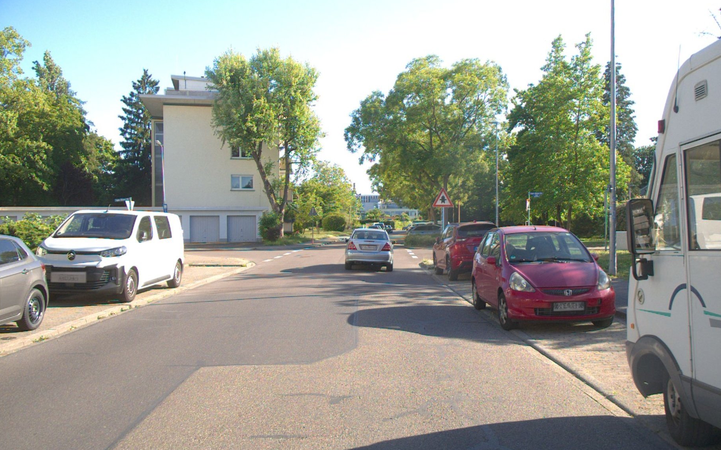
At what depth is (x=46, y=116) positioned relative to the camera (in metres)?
57.5

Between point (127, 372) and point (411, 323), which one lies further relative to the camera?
point (411, 323)

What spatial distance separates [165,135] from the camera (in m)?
57.3

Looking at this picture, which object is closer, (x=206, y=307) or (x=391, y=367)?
(x=391, y=367)

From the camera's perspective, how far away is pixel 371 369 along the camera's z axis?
693 centimetres

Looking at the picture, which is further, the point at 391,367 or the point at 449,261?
the point at 449,261

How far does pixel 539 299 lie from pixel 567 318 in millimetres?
467

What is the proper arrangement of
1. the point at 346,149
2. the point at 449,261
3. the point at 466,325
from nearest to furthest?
the point at 466,325 < the point at 449,261 < the point at 346,149

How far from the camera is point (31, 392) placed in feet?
20.6

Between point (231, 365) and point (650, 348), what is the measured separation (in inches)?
177

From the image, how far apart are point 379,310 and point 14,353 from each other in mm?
5949

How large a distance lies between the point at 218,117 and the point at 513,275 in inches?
1795

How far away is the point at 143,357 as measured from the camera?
25.5 feet

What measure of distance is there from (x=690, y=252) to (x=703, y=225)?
0.91 feet

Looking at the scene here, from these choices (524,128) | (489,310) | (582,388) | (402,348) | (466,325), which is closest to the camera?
(582,388)

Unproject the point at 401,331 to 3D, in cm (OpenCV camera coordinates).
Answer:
(60, 151, 946)

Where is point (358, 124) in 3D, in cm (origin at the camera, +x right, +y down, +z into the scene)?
(-17, -728, 4832)

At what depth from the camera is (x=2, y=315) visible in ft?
28.7

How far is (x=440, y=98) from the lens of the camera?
46.5m

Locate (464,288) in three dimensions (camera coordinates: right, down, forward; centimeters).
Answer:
(271, 157, 1657)

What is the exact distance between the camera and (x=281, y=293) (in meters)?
15.1

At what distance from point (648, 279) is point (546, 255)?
6.91 metres

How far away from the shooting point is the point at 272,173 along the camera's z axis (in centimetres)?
5934
